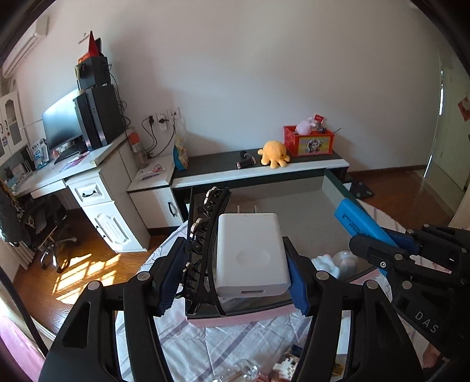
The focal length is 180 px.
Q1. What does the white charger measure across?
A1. about 3.8 centimetres

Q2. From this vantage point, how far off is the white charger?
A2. about 9.0 centimetres

